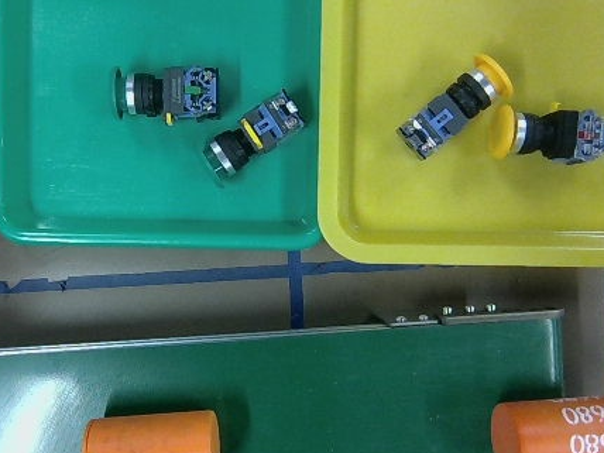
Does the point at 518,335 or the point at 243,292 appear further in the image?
the point at 243,292

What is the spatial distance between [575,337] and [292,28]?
0.31 meters

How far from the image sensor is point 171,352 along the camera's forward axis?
0.43m

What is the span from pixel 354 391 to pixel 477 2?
0.30 metres

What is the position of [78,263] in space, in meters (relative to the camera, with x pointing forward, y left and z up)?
(0.494, 0.172, -0.028)

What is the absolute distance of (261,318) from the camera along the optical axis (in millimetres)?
498

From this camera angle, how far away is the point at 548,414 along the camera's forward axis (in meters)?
0.41

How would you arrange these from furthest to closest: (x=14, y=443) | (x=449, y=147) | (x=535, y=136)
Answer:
(x=449, y=147)
(x=535, y=136)
(x=14, y=443)

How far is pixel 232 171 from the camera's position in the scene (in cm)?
46.6

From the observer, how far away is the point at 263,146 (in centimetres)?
46.2

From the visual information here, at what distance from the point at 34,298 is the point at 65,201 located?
0.08 metres

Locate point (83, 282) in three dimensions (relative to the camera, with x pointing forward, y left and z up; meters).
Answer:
(0.494, 0.167, -0.043)

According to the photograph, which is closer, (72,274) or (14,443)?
(14,443)

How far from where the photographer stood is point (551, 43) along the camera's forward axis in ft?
1.65

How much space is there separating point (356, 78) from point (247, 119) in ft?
0.31

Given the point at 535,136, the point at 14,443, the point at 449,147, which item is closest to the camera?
the point at 14,443

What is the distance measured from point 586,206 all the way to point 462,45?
0.15m

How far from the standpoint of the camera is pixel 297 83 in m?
0.50

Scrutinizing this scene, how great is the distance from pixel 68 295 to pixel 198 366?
13.5 cm

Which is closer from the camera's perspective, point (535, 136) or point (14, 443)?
point (14, 443)

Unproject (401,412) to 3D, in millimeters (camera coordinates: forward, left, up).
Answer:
(430, -65, -122)

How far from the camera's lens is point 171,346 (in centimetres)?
42.7

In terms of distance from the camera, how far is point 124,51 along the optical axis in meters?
0.49
